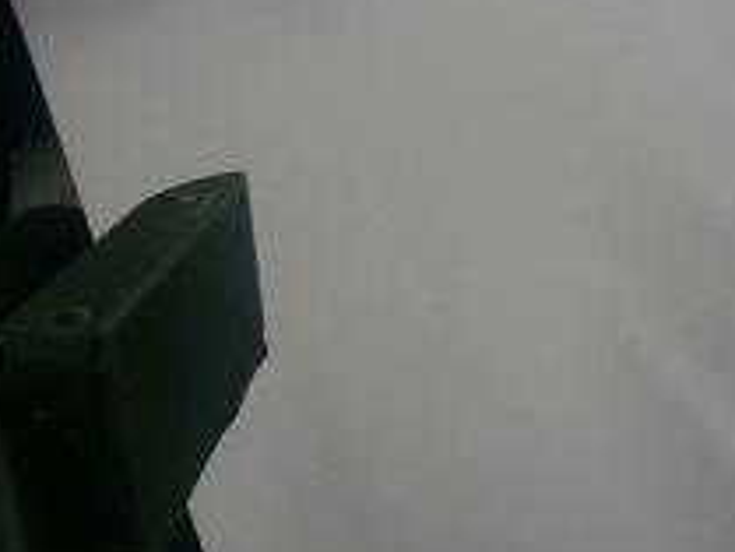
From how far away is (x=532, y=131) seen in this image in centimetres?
22.8

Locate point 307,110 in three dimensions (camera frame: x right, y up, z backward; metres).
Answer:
(-0.021, 0.060, -0.280)

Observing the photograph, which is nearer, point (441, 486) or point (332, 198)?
point (441, 486)

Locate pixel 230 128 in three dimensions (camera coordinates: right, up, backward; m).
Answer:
(-0.050, 0.056, -0.295)

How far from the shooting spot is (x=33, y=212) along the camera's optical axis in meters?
0.344

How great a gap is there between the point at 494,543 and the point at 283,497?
0.061 meters

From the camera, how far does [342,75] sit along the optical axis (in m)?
0.280

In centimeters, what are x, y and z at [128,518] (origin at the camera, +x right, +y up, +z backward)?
(-2.1, -2.2, -7.6)

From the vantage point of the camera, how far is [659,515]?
16.4cm

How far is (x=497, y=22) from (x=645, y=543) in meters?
0.174

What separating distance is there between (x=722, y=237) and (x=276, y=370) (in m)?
0.132

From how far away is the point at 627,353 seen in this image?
0.183m

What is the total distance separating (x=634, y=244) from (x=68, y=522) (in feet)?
0.515

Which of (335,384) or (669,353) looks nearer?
(669,353)

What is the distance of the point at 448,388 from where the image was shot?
20.3cm

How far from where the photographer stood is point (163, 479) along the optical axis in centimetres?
8.0

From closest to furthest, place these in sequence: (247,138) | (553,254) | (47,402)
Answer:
(47,402) → (553,254) → (247,138)

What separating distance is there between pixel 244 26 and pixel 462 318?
0.177 m

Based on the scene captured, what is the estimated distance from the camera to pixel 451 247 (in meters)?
0.223

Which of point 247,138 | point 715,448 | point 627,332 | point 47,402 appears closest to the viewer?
point 47,402

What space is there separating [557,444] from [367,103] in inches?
5.50

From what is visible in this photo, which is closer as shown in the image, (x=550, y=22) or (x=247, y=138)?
(x=550, y=22)

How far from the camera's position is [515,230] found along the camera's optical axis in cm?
21.5
